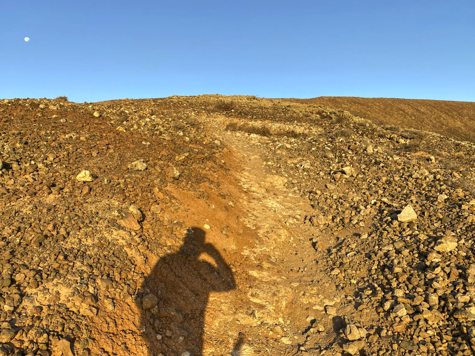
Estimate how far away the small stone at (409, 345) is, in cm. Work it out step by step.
Edge pixels: (400, 343), (418, 348)
Actual size ≈ 23.0 cm
Apparent size = √((418 − 400)² + (348 − 343)²) = 19 px
Focal length ≈ 290 px
Distance from the camera = focal length × actual size ÷ apparent size = 290 × 23.0 ÷ 19 = 351.1 cm
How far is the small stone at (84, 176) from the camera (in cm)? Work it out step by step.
Edge pixels: (75, 178), (94, 178)
Actual size ≈ 32.5 cm
Apparent size = 94 − 75 = 19 px
Distance from the camera = focal length × actual size ÷ apparent size = 290 × 32.5 ÷ 19 = 496.1 cm
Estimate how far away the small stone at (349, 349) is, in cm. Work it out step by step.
Edge pixels: (342, 348), (357, 348)
Actual size ≈ 19.1 cm
Apparent size = 357 − 342 = 15 px
Distance from the camera = focal length × actual size ÷ apparent size = 290 × 19.1 ÷ 15 = 369.3 cm
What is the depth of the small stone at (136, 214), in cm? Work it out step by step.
Edge pixels: (129, 206), (142, 219)
Actual size ≈ 30.5 cm
Apparent size = √((142 − 129)² + (219 − 206)²) = 18 px
Distance from the camera = focal length × actual size ÷ apparent size = 290 × 30.5 ÷ 18 = 491.4 cm
